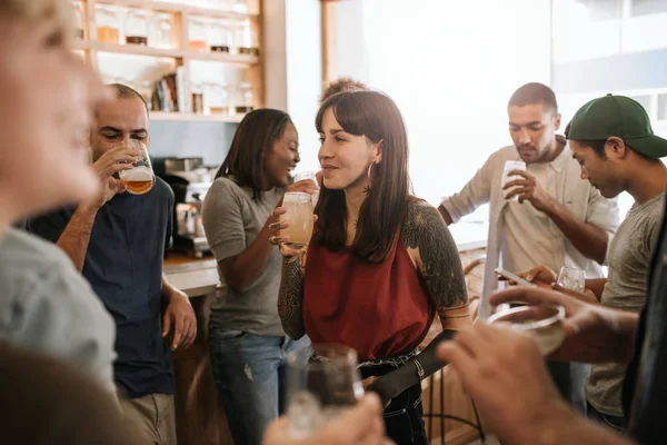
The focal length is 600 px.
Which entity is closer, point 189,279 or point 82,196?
point 82,196

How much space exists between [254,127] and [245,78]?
2.95 m

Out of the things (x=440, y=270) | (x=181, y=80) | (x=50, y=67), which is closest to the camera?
(x=50, y=67)

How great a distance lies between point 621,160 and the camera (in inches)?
84.4

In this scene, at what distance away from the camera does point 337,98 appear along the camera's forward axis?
1985mm

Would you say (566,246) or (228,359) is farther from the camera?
(566,246)

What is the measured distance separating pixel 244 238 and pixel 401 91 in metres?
3.12

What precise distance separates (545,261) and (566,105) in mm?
1562

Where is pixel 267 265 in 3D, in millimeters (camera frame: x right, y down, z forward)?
(-274, 177, 2477)

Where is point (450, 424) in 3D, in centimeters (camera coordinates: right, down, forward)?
(73, 126, 373)

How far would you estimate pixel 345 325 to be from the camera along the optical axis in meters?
1.84

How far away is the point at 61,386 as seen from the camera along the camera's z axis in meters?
0.50

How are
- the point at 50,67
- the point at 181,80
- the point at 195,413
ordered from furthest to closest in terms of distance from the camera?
the point at 181,80, the point at 195,413, the point at 50,67

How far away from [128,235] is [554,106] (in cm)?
217

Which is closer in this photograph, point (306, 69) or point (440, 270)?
point (440, 270)

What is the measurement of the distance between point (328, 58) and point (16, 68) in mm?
4728

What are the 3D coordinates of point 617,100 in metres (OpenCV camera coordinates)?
(1.09, -0.47, 2.29)

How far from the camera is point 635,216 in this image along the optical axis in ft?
6.68

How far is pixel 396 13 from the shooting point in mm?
5125

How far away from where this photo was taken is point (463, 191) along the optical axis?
132 inches

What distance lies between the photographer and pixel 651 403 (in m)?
0.76

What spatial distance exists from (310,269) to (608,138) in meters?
1.20

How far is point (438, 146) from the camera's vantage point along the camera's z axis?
5.14 meters
